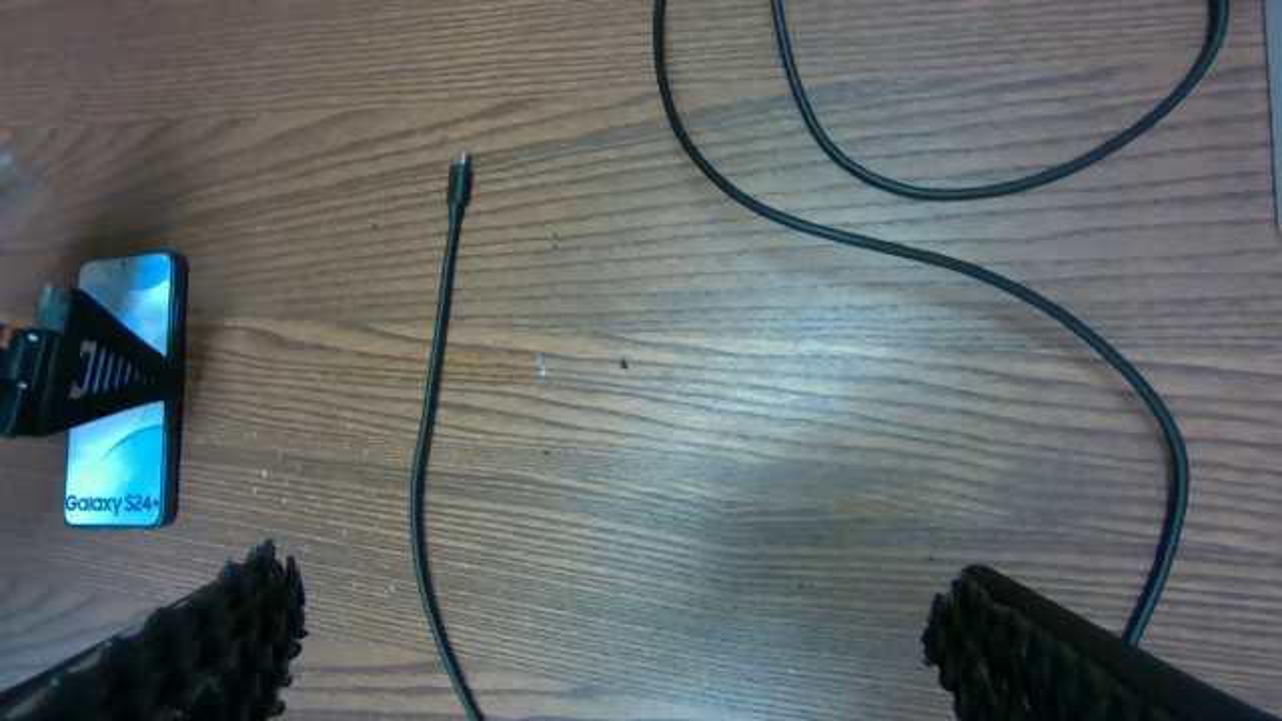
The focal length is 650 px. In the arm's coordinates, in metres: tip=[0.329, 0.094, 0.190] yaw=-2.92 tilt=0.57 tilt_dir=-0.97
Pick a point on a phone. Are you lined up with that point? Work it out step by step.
Phone: at (123, 449)
Going straight down, the gripper lands at: (739, 478)
Offset right in the image: about -0.345 m
Offset up in the image: about 0.007 m
Image right, in the arm's axes = (cos(yaw), sin(yaw)) = (cos(-2.92), sin(-2.92)) = (-0.976, -0.220)
Image up, in the arm's axes = (-sin(yaw), cos(yaw)) = (0.220, -0.976)
Move = offset right * image right + offset up * image up = -0.345 * (-0.976, -0.220) + 0.007 * (0.220, -0.976) = (0.338, 0.069) m
Goal = tip + move = (0.329, 0.094) + (0.338, 0.069) = (0.667, 0.163) m
Distance to move = sqrt(0.338^2 + 0.069^2) = 0.345 m
Lined up (within 0.02 m)? 0.345 >= 0.02, so no
